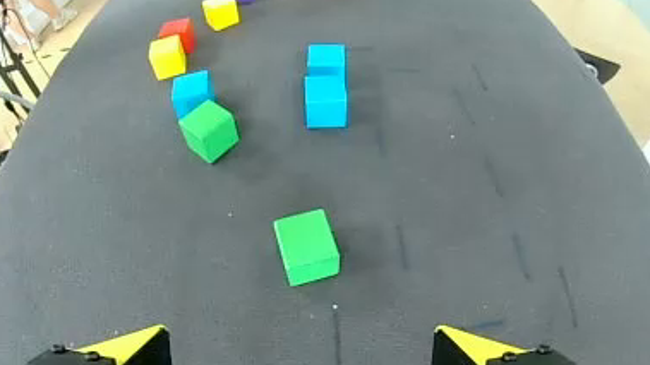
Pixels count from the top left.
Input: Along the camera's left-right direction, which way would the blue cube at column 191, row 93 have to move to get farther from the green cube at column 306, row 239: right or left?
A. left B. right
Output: A.
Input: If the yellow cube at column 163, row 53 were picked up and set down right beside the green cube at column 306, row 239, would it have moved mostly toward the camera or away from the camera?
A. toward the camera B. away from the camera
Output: A.
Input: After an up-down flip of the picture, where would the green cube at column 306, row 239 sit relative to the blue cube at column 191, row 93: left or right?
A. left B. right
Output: B.
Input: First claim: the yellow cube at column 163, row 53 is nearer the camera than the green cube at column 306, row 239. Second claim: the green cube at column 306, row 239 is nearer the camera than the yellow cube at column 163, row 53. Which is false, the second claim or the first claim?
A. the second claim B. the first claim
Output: B.
